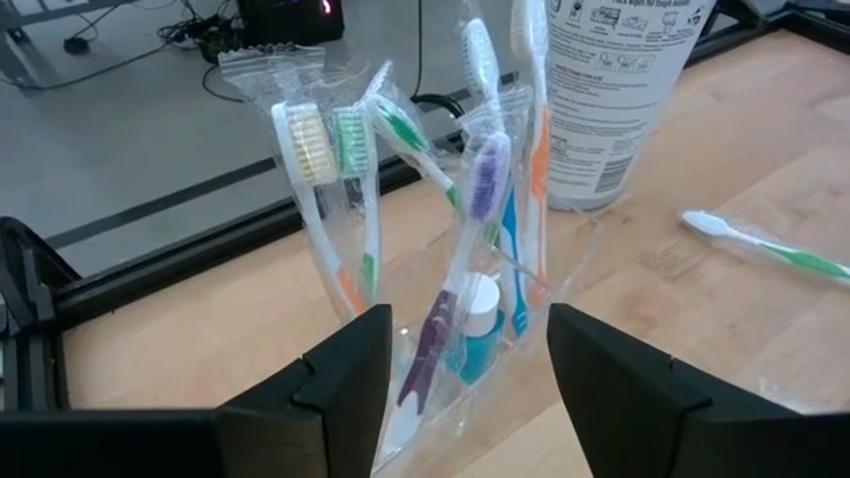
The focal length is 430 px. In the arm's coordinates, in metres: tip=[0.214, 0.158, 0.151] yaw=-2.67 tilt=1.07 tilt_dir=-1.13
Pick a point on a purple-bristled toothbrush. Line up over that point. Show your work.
Purple-bristled toothbrush: pixel (485, 187)
Going straight down, the gripper lands at: (434, 473)
Offset right in the picture ≈ 0.014 m
Offset up in the picture ≈ 0.075 m
Picture right, in the arm's axes = (cos(yaw), sin(yaw)) = (cos(-2.67), sin(-2.67)) = (-0.891, -0.454)
Picture up, in the arm's axes = (-sin(yaw), cos(yaw)) = (0.454, -0.891)
Move = offset right × picture right + offset up × picture up = 0.014 × (-0.891, -0.454) + 0.075 × (0.454, -0.891) = (0.022, -0.073) m
Goal = tip + move = (0.214, 0.158) + (0.022, -0.073) = (0.236, 0.085) m
Distance to move = √(0.022² + (-0.073)²) = 0.076 m
Lined up to begin with (within 0.02 m)? 0.076 ≥ 0.02, so no
